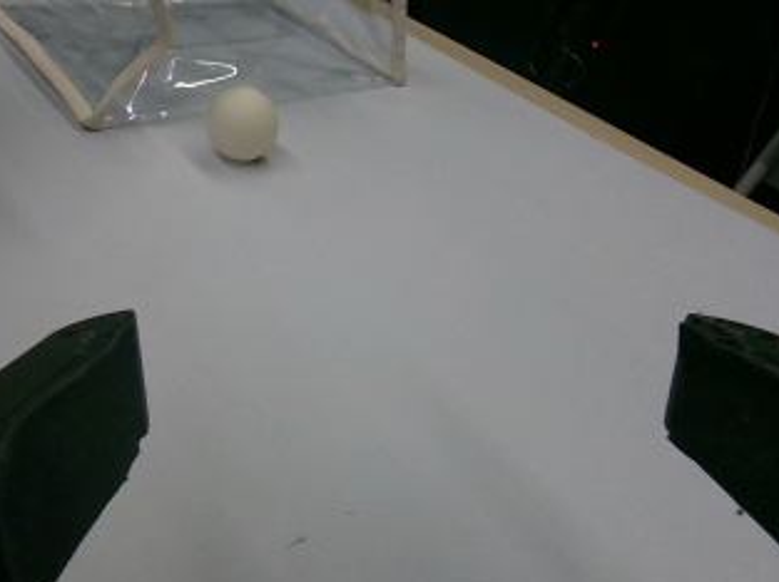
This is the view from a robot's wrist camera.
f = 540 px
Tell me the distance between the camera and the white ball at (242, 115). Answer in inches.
11.3
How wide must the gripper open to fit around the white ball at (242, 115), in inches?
1.5
